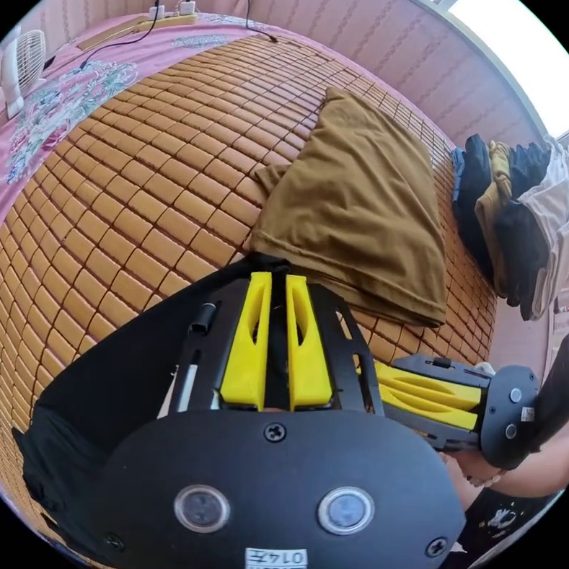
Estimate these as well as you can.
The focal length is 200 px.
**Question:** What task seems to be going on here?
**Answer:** Folding clothes

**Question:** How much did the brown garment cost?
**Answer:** The photo doesn't show what the brown garment cost, so I can't tell.

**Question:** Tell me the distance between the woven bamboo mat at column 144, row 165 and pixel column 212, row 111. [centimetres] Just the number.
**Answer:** 11

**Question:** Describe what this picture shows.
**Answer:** A fisheye view shows two black grippers with yellow fingers over a bed covered by a tan tiled mat, with a folded brown garment, a black garment and a stack of other clothes on it.

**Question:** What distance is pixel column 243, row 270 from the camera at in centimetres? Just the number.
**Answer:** 16

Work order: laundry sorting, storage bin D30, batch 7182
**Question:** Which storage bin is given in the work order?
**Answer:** The work order gives storage bin D30.

